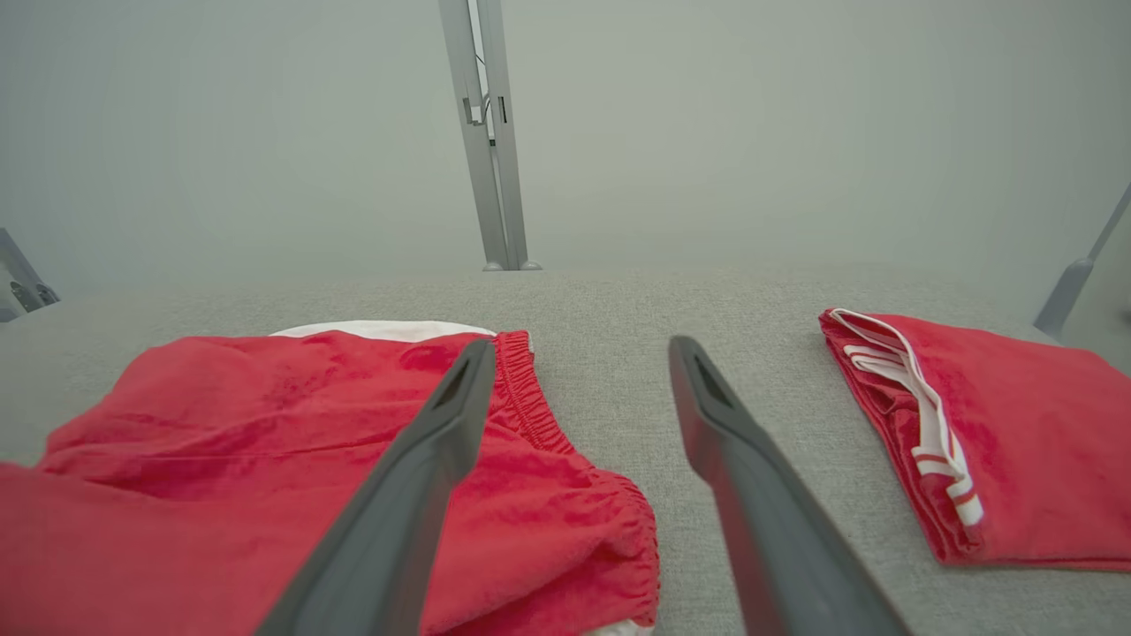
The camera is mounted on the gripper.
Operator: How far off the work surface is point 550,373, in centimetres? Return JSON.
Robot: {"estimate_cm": 0.0}
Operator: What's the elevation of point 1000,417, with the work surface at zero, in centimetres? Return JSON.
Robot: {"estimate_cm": 2.4}
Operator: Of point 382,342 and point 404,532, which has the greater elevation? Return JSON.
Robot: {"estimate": "point 404,532"}
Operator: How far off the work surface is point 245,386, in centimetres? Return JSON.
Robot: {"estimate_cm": 3.9}
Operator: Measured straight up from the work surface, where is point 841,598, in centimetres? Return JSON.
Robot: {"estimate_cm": 13.2}
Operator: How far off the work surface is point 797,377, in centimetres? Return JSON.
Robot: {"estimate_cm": 0.0}
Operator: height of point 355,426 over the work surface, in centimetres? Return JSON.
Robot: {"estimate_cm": 3.0}
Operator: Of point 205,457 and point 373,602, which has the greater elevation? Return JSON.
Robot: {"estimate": "point 373,602"}
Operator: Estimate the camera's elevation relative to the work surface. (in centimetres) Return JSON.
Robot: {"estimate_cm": 19.2}
